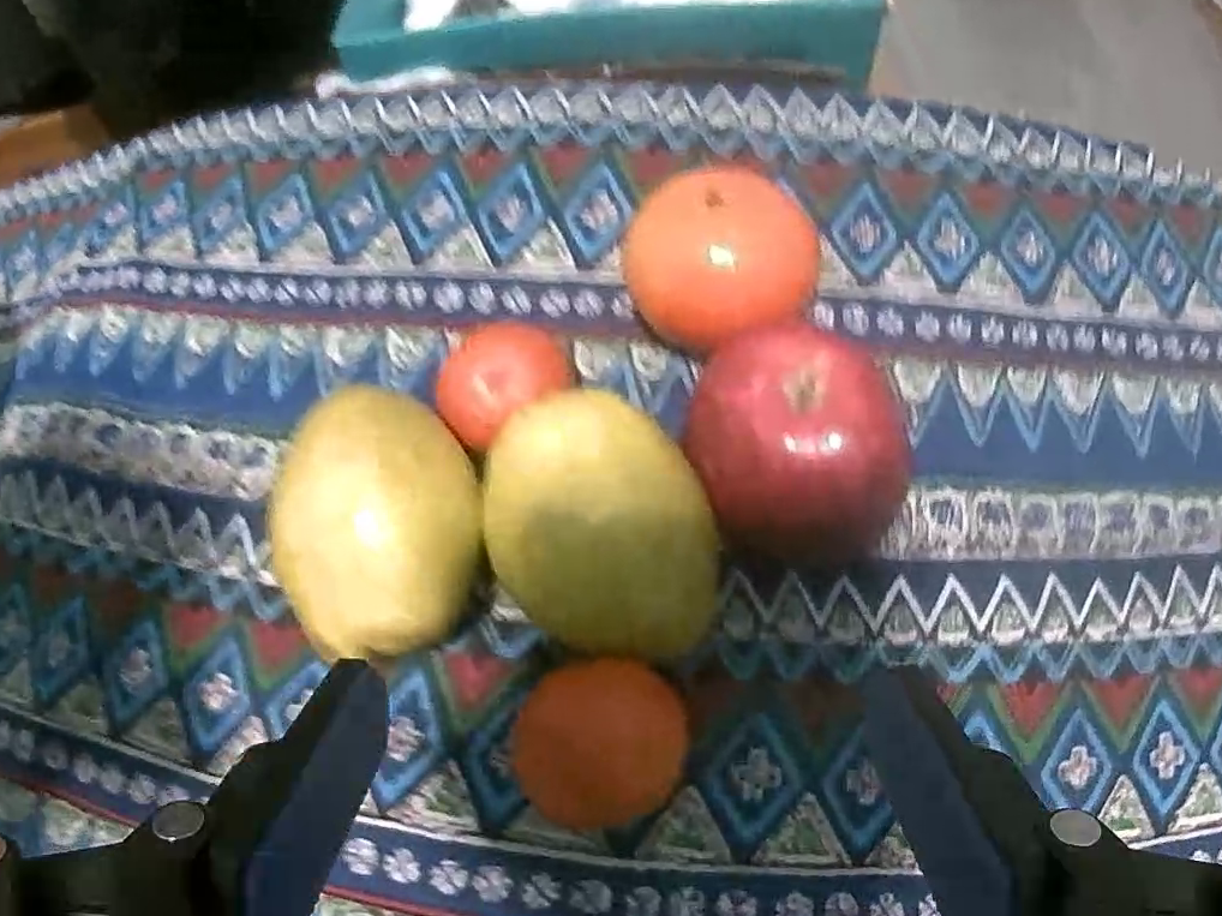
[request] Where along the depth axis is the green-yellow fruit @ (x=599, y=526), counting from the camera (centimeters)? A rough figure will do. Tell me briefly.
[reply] The depth of the green-yellow fruit @ (x=599, y=526) is 18 cm.
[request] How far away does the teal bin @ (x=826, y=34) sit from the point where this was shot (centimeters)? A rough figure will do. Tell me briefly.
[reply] The teal bin @ (x=826, y=34) sits 38 cm from the camera.
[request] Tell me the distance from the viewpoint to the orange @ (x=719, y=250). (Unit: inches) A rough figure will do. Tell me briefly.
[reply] The depth of the orange @ (x=719, y=250) is 9 in.
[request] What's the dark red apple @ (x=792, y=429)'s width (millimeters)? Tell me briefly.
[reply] To fit around the dark red apple @ (x=792, y=429), the fingers should spread 65 mm.
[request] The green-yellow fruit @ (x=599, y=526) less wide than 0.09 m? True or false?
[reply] True
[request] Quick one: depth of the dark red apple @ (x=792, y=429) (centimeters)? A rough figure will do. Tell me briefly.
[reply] The distance between the lens and the dark red apple @ (x=792, y=429) is 19 cm.
